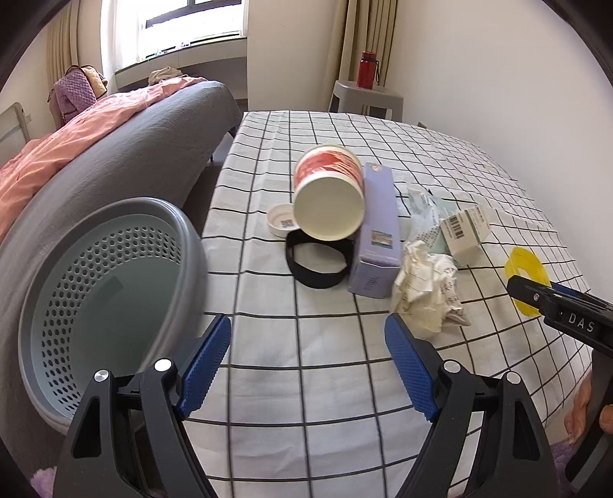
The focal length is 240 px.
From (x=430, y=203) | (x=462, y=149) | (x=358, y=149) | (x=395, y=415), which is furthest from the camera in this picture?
(x=462, y=149)

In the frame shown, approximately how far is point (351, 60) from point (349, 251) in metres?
1.73

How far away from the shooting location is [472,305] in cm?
18.4

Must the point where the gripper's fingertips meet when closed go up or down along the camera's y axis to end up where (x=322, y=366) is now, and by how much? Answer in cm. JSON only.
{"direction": "down", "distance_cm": 3.5}

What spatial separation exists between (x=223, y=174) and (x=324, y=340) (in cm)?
22.4

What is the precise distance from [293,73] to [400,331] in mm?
1987

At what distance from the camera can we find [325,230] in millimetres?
178

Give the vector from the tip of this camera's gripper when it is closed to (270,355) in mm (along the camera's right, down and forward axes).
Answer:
(-25, 28, 17)

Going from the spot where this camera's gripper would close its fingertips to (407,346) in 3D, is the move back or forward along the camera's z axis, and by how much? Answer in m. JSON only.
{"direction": "back", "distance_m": 0.043}

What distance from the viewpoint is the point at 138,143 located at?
37.8cm

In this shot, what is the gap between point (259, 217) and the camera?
0.23m

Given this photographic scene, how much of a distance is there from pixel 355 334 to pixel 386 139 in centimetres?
41.0

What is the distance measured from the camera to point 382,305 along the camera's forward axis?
0.591 feet

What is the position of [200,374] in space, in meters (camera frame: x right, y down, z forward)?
(-0.040, 0.042, 0.075)

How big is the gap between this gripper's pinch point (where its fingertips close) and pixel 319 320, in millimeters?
41

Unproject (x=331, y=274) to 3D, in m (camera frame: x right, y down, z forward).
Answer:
(0.018, 0.010, 0.179)

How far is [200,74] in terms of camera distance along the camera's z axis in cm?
154.5

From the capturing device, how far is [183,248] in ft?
0.55

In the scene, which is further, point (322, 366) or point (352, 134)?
point (352, 134)

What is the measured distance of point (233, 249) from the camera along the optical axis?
20.3 cm

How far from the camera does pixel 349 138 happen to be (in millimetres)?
397

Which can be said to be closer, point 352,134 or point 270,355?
point 270,355

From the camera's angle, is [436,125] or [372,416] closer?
[372,416]

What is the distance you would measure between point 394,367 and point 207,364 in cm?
12.5

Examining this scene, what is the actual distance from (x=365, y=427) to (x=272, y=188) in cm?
25.4

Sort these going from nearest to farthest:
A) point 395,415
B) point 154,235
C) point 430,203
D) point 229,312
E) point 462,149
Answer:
point 395,415 → point 229,312 → point 430,203 → point 154,235 → point 462,149

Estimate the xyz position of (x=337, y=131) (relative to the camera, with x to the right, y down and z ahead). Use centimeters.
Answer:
(5.9, -25.9, 41.7)
